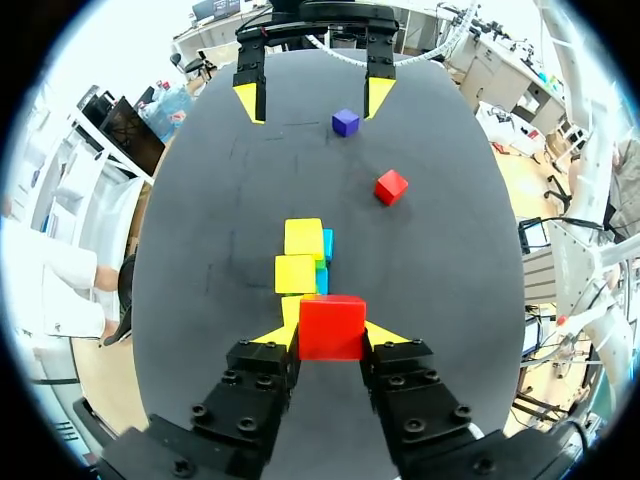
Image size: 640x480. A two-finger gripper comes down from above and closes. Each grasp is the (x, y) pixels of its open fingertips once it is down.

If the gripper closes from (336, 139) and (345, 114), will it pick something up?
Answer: Yes

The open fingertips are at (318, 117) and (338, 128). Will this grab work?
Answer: No

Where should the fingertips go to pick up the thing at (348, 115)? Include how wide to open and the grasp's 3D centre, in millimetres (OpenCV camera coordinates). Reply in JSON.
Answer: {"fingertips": [[323, 122], [363, 136]], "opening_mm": 73, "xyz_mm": [22, -188, 305]}

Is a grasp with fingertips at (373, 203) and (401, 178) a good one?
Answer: Yes

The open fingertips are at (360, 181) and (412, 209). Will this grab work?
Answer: Yes

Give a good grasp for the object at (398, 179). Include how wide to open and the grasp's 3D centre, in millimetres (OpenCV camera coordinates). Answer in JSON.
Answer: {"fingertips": [[369, 206], [407, 178]], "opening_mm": 78, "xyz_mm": [82, -72, 274]}

